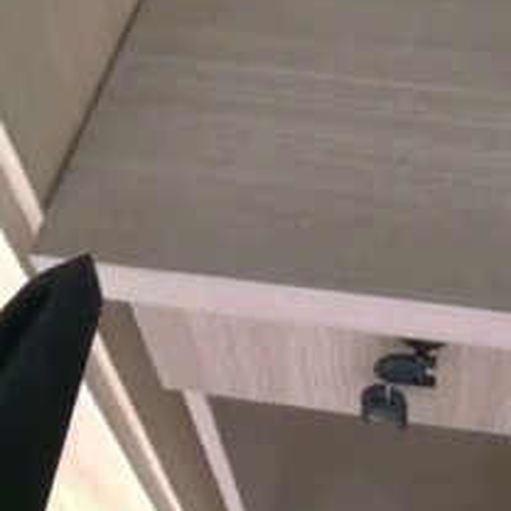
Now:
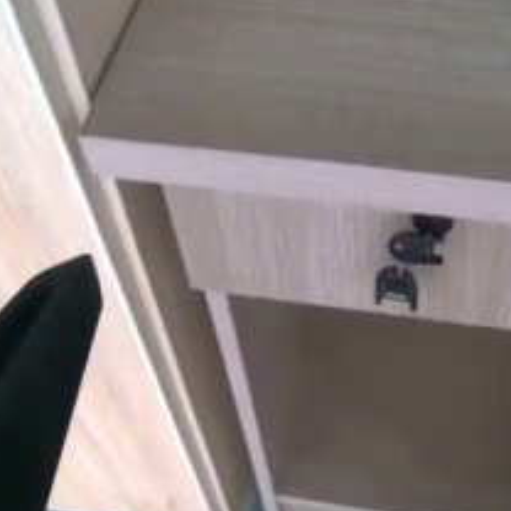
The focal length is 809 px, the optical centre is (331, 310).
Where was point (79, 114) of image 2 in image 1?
[32, 227]
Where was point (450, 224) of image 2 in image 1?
[442, 346]
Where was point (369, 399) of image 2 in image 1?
[359, 456]
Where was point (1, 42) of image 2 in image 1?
out of view
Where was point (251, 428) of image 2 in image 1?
[234, 505]
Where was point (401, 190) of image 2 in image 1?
[388, 316]
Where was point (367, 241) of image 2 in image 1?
[352, 356]
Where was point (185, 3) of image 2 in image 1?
[152, 94]
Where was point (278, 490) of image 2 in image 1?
out of view
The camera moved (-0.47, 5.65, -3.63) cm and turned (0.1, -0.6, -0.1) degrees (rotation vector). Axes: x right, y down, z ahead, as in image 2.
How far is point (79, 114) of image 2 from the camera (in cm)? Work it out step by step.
In image 1: (32, 227)
Lens distortion: small
Corrected for the turn = (32, 227) rotated by (-0.1, 0.6, 0.1) degrees = (42, 228)
Disparity in y = 228 - 114 = 114 px
Pixels from centre = 228 - 310 = -82 px
Depth = (focal length · move down - pixels from centre · move ahead) / disparity = (809 · 5.65 - (-82) · (-3.63)) / 114 = (4570.85 - 297.66) / 114 = 4273.19 / 114 = 37.5 cm
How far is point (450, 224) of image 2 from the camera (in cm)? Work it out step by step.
In image 1: (442, 346)
Lens distortion: small
Corrected for the turn = (442, 346) rotated by (-0.1, 0.6, 0.1) degrees = (451, 348)
Disparity in y = 348 - 224 = 124 px
Pixels from centre = 348 - 310 = 38 px
Depth = (focal length · move down - pixels from centre · move ahead) / disparity = (809 · 5.65 - 38 · (-3.63)) / 124 = (4570.85 - (-137.94)) / 124 = 4708.79 / 124 = 38.0 cm
